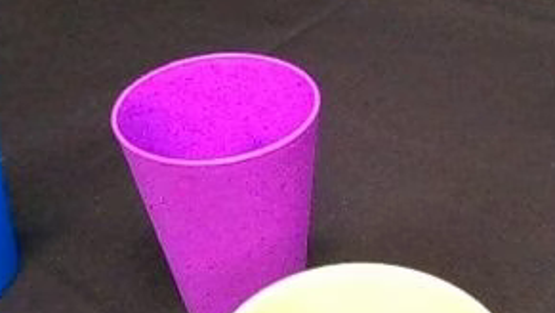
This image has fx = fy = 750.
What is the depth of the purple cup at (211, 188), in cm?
22.7
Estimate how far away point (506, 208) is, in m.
0.312
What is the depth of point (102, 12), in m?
0.483
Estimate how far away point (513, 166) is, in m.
0.335
